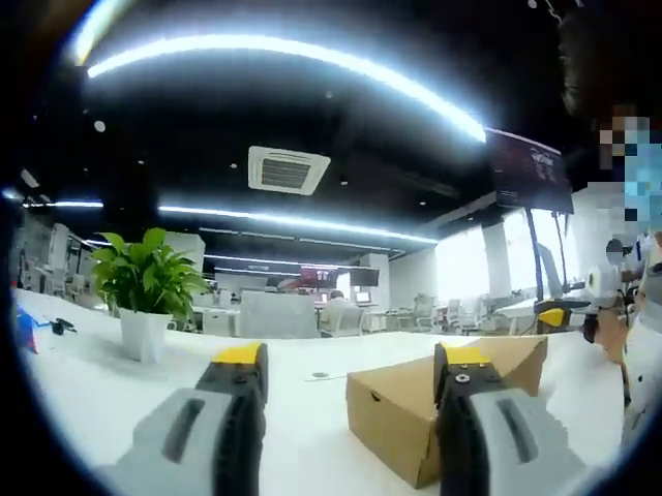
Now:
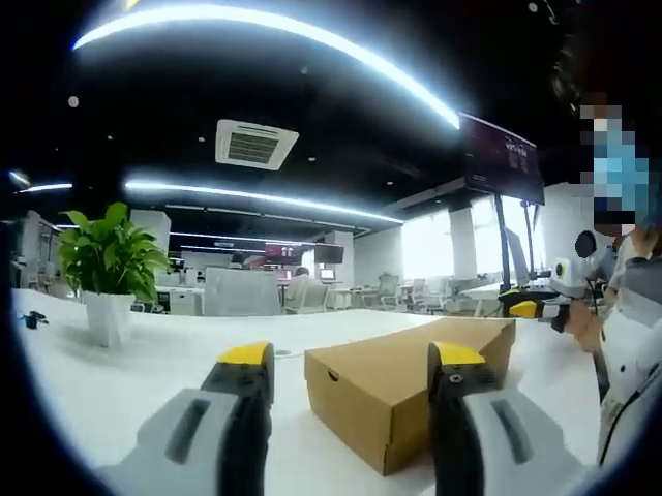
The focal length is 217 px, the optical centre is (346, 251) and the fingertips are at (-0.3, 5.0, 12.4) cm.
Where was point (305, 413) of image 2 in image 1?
[343, 432]
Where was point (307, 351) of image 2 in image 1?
[349, 374]
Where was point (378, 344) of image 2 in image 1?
[417, 366]
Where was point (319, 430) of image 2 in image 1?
[355, 447]
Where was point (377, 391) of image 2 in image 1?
[416, 409]
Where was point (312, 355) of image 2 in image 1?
[354, 378]
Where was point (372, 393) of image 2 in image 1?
[412, 411]
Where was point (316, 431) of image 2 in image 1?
[352, 448]
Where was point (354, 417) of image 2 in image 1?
[391, 435]
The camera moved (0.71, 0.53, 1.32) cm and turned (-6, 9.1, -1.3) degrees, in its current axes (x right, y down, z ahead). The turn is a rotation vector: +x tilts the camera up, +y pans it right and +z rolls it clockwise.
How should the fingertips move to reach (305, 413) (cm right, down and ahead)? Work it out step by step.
Match in image 1: (343, 432)
Lens distortion: too large to triangulate
Depth ≈ 22.1 cm
Right of the camera ≈ -5.3 cm
Down from the camera ≈ 21.2 cm
Offset = (right, down, depth) - fingertips = (-5.3, 21.2, 22.1) - (-0.3, 5.0, 12.4) = (-5.0, 16.2, 9.7) cm
Would closing now pinch that exact spot? no
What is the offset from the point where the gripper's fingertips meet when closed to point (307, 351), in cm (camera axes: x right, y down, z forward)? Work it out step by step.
Match in image 1: (349, 374)
Lens distortion: too large to triangulate
Depth ≈ 23.6 cm
Right of the camera ≈ -4.6 cm
Down from the camera ≈ 12.0 cm
Offset = (right, down, depth) - fingertips = (-4.6, 12.0, 23.6) - (-0.3, 5.0, 12.4) = (-4.3, 7.0, 11.2) cm
Would closing now pinch that exact spot? no
